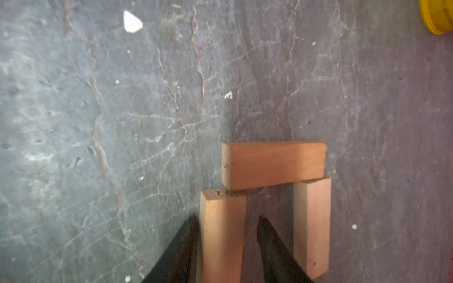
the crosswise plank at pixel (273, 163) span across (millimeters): 26
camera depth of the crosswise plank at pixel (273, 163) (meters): 0.101
